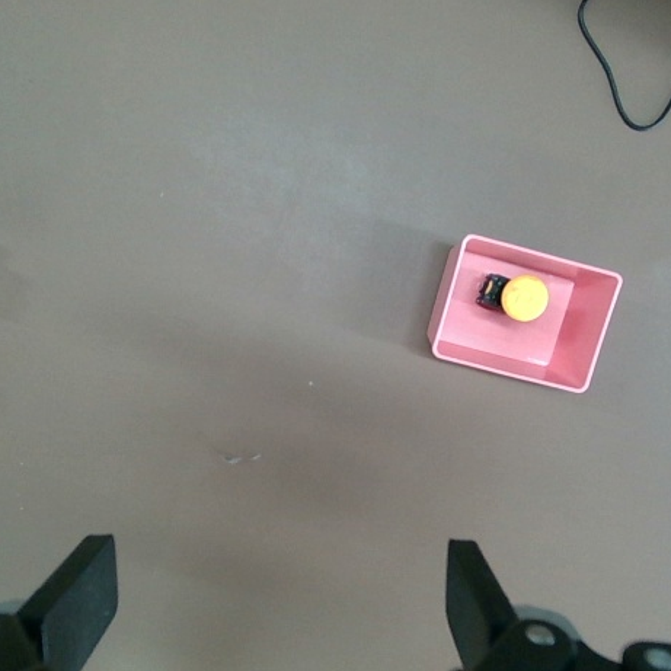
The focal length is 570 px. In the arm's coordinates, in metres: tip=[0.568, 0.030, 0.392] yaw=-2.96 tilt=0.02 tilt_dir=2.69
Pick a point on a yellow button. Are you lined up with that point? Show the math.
Yellow button: at (526, 296)
Spot straight below the gripper: (303, 358)
Error right in the image: about 0.187 m
Error up in the image: about 0.063 m
Image right, in the arm's axes = (cos(yaw), sin(yaw)) = (cos(-2.96), sin(-2.96)) = (-0.984, -0.181)
Image up, in the arm's axes = (-sin(yaw), cos(yaw)) = (0.181, -0.984)
Move = error right * image right + error up * image up = 0.187 * (-0.984, -0.181) + 0.063 * (0.181, -0.984) = (-0.173, -0.096) m
New position = tip + move = (0.568, 0.030) + (-0.173, -0.096) = (0.395, -0.066) m
Length of the move = sqrt((-0.173)^2 + (-0.096)^2) = 0.198 m
Lined up (within 0.02 m)? 0.198 >= 0.02, so no
